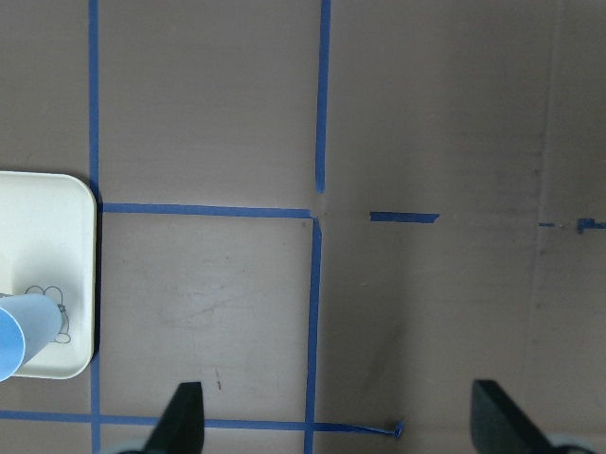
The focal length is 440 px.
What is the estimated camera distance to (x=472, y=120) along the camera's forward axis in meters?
0.463

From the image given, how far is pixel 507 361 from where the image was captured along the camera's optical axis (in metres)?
0.487

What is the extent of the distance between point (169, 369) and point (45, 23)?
39.1cm

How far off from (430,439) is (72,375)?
40.3 centimetres

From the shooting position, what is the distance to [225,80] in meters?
0.459

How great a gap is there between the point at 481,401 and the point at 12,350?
17.86 inches

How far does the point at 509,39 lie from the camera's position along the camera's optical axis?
1.494 feet

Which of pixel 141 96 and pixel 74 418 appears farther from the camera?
pixel 74 418

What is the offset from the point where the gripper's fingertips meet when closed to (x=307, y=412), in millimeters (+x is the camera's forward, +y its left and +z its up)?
(331, 11, -151)

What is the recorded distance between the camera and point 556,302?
1.577 ft

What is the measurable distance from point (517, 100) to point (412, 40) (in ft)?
0.420

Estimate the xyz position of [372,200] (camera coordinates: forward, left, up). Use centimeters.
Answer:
(47.0, -7.1, 2.9)

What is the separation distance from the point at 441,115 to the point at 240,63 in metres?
0.218

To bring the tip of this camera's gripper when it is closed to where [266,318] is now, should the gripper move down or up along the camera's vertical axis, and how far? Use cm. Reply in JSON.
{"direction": "down", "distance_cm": 4.2}

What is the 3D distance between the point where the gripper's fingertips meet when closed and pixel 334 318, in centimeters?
32.5

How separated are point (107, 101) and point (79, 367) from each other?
29.0 centimetres

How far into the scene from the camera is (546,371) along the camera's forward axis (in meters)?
0.488

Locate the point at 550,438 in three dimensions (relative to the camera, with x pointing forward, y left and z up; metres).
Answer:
(0.495, -0.277, -0.241)

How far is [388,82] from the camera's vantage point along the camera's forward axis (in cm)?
45.9

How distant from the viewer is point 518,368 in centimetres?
48.7

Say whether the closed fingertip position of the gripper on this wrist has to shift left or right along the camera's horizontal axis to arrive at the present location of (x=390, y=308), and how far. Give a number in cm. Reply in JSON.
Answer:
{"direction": "right", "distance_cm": 8.0}

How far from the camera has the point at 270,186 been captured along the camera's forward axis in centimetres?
46.9

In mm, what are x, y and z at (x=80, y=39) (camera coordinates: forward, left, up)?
(455, 236, 196)
